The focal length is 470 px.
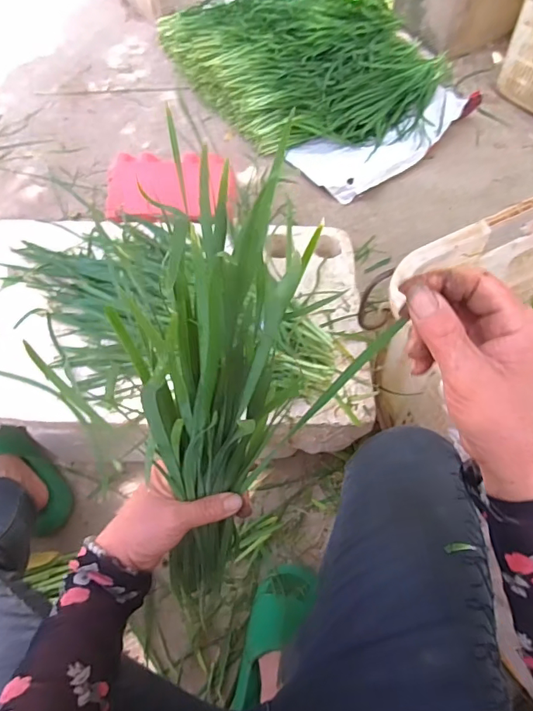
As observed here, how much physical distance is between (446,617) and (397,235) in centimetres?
85.0

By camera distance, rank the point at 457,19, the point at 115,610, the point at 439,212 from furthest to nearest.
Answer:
the point at 457,19 → the point at 439,212 → the point at 115,610

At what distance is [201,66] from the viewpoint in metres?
1.212

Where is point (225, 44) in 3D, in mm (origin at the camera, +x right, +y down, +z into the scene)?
(-101, -769, 1176)

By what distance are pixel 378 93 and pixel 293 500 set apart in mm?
1042

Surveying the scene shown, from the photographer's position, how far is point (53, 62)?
4.596 ft

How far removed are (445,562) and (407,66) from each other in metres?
1.268

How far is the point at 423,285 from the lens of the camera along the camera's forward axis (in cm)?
27.0

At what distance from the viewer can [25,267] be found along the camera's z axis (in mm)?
744

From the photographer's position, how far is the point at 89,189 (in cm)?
117.1

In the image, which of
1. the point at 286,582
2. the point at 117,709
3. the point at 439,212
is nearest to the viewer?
the point at 117,709

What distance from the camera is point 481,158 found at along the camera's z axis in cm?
121.1

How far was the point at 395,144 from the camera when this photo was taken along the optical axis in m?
1.170

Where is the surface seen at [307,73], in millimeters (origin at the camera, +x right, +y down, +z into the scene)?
(102, -698, 1177)

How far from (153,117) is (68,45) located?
41.5 cm

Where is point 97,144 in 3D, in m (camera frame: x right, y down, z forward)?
(-0.447, -0.556, 1.256)

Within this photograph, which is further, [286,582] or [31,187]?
[31,187]

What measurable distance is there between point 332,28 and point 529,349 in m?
1.263

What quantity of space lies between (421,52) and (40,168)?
109.7 centimetres

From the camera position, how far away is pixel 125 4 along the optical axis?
154.1cm

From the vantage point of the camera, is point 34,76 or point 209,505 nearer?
point 209,505

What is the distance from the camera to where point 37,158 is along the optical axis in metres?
1.229
